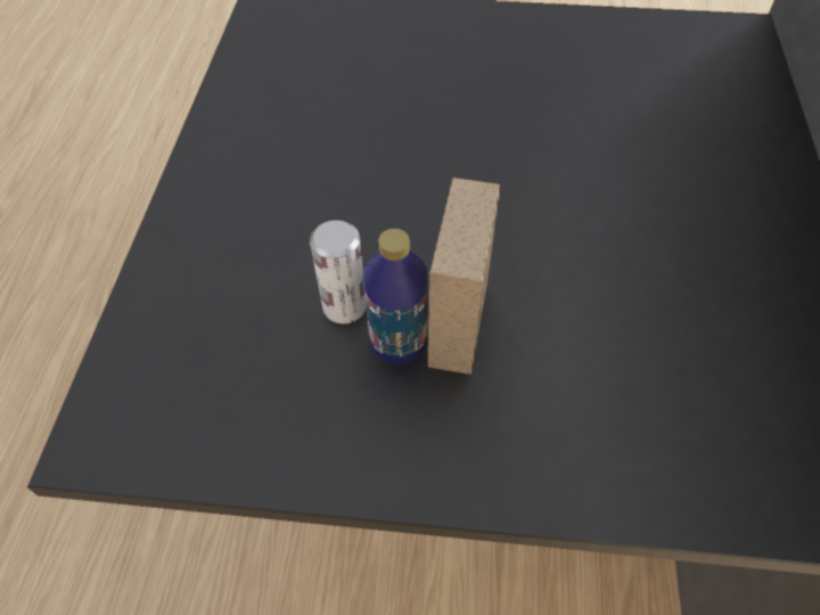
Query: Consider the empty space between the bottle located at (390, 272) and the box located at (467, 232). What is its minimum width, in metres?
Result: 0.008 m.
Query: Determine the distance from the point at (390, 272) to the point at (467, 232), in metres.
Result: 0.087 m.
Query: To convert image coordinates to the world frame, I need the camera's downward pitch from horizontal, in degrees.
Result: 55°.
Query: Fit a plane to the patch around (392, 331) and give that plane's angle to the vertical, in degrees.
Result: 0°.
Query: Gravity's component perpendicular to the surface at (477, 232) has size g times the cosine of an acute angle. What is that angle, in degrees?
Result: 0°.
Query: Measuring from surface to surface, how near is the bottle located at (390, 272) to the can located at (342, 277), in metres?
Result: 0.020 m.
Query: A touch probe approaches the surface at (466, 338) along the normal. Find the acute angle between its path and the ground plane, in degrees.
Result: 0°.
